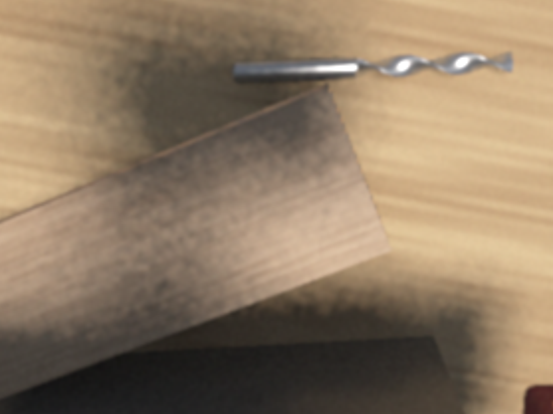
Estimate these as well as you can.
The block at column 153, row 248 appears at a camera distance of 13.0 cm.
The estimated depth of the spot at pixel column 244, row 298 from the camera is 13.1 cm.
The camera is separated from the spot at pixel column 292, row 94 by 15.3 cm.
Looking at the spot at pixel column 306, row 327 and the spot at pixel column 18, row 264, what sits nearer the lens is the spot at pixel column 18, row 264.
